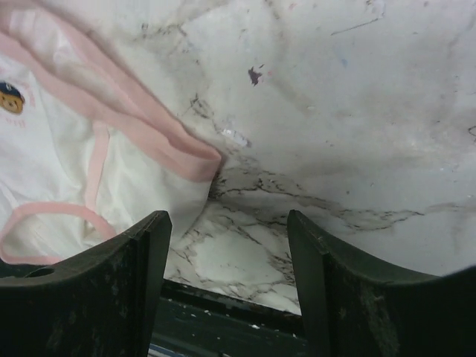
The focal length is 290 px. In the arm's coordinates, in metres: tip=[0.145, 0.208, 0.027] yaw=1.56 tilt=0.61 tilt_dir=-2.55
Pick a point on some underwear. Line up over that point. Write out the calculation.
Underwear: pixel (59, 149)
Where the gripper would land: (240, 205)
Gap right in the image ≈ -0.127 m
Gap up in the image ≈ 0.024 m
Image right, in the arm's axes = (cos(yaw), sin(yaw)) = (cos(1.56), sin(1.56)) = (0.011, 1.000)
Image up, in the arm's axes = (-sin(yaw), cos(yaw)) = (-1.000, 0.011)
Move = gap right × image right + gap up × image up = -0.127 × (0.011, 1.000) + 0.024 × (-1.000, 0.011) = (-0.025, -0.127) m
New position = tip + move = (0.145, 0.208) + (-0.025, -0.127) = (0.120, 0.081) m
Length of the move = √((-0.025)² + (-0.127)²) = 0.129 m
Lined up before moving (within 0.02 m)? 0.129 ≥ 0.02, so no
